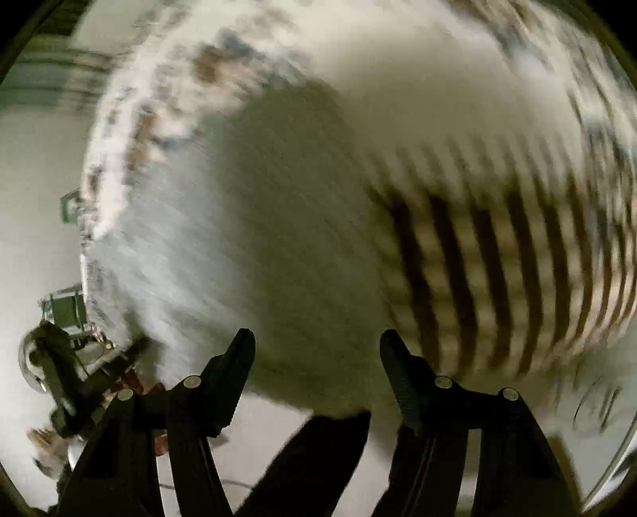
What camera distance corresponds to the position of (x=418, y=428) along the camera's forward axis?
0.057 metres

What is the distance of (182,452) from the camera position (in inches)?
1.54
